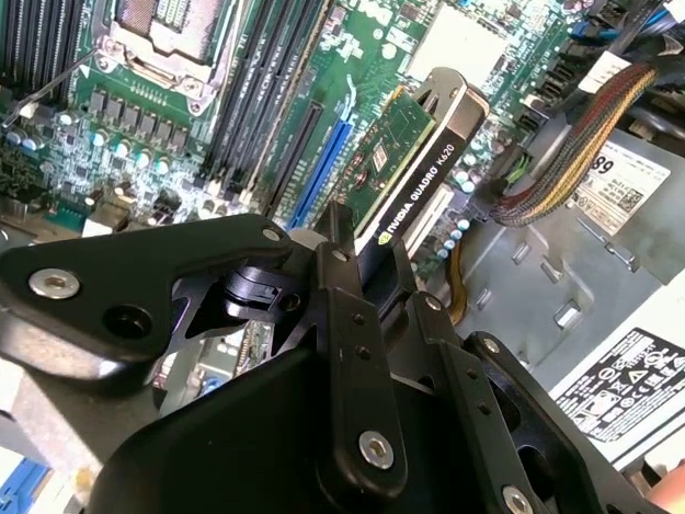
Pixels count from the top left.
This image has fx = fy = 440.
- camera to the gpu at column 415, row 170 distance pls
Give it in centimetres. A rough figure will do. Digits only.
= 13
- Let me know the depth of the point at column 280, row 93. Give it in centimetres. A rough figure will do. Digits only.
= 27
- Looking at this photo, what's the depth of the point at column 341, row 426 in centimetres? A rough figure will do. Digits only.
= 6
